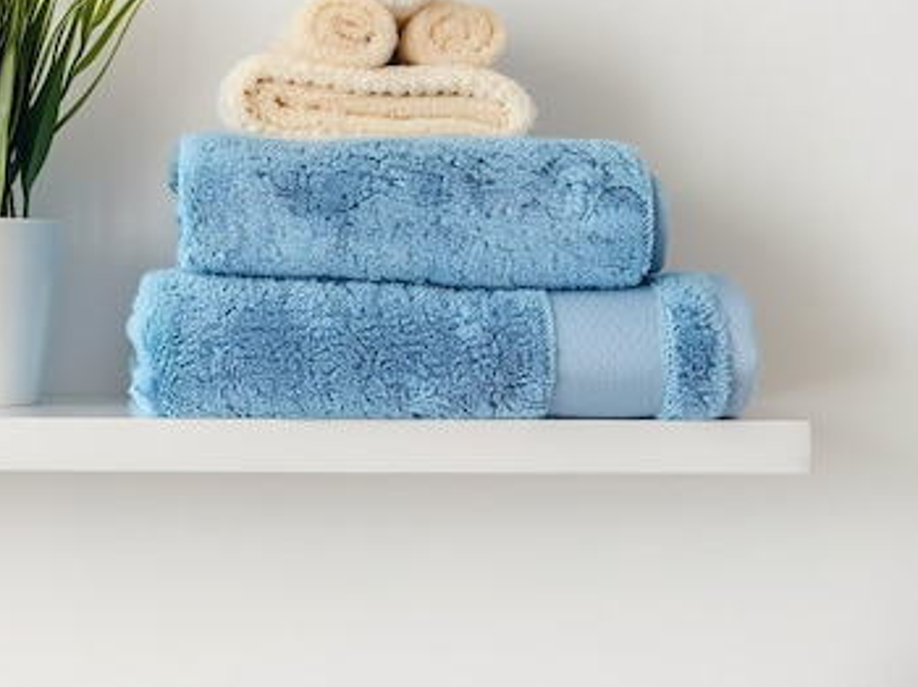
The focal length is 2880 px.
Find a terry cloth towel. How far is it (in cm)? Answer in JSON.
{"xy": [436, 350], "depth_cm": 130.9}
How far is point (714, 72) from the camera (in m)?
1.476
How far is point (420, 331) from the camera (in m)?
1.309
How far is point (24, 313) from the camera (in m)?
1.374
